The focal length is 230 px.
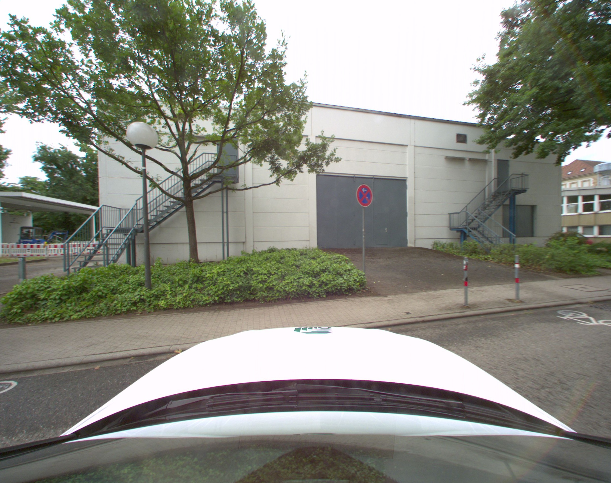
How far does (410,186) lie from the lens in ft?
46.2

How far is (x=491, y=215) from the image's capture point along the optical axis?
15562 millimetres

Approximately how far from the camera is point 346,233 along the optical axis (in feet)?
43.7

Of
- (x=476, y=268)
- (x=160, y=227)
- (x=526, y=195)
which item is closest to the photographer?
(x=476, y=268)

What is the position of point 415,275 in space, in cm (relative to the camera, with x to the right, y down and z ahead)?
(343, 113, 742)

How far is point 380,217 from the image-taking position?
45.1ft

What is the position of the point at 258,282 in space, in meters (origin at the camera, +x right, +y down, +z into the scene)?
(-1.21, 1.00, 5.42)

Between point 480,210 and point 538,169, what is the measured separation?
5.93m

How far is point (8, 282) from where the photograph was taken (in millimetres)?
7892

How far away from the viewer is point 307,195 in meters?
12.7

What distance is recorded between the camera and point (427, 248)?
14560 mm

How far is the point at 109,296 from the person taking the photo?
15.8ft

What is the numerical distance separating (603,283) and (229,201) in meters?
13.7

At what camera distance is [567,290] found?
231 inches

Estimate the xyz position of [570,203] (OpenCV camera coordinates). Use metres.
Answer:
(29.66, -4.08, 25.98)

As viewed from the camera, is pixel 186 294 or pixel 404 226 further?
pixel 404 226

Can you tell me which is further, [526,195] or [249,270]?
[526,195]

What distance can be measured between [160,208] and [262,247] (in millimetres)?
5102

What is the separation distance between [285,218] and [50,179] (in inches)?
1328

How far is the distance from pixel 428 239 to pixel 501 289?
29.9ft

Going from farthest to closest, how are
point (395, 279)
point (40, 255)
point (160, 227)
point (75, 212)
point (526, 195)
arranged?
point (75, 212)
point (40, 255)
point (526, 195)
point (160, 227)
point (395, 279)

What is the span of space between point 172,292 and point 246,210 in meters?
7.18

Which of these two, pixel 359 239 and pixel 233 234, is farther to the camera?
pixel 359 239
